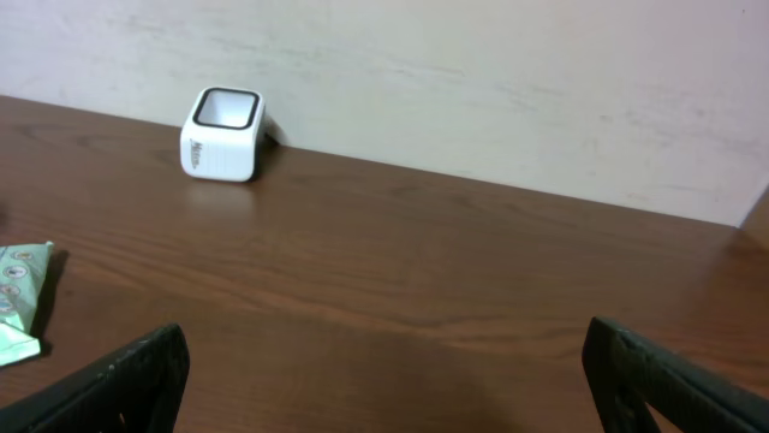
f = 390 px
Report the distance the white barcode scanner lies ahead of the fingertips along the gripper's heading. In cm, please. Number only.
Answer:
38.5
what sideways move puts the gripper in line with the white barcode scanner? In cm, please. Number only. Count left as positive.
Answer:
+18.9
